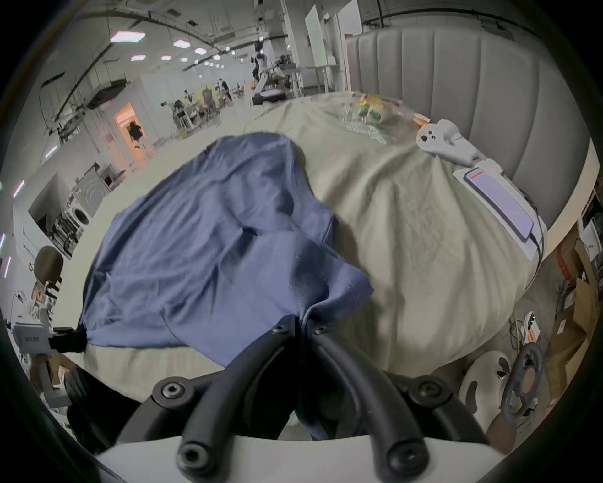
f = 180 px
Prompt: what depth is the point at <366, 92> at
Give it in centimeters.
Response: Roughly 63.6 centimeters

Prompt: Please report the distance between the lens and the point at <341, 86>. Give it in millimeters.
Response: Roughly 2564 millimeters

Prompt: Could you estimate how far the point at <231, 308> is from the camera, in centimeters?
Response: Roughly 15.7 centimeters

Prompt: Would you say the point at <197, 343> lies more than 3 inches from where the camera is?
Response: Yes

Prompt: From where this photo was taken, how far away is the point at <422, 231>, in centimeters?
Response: Roughly 18.4 centimeters

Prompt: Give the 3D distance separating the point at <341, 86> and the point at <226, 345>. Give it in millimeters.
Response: Roughly 4057 millimeters

